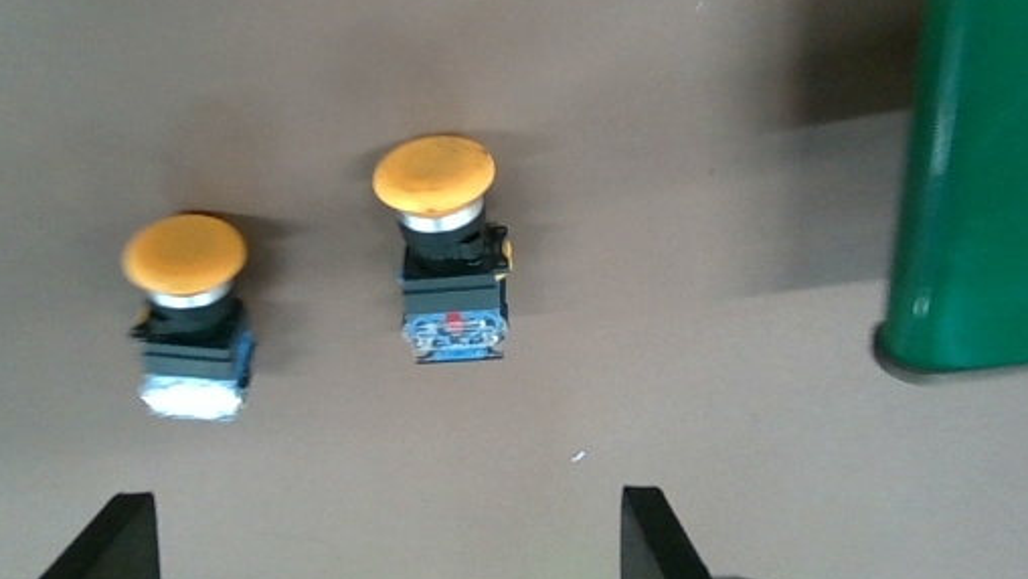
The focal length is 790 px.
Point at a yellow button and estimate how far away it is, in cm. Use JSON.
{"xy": [187, 252], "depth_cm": 26.7}
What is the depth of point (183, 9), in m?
0.24
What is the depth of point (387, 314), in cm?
31.0
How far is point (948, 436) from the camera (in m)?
0.34
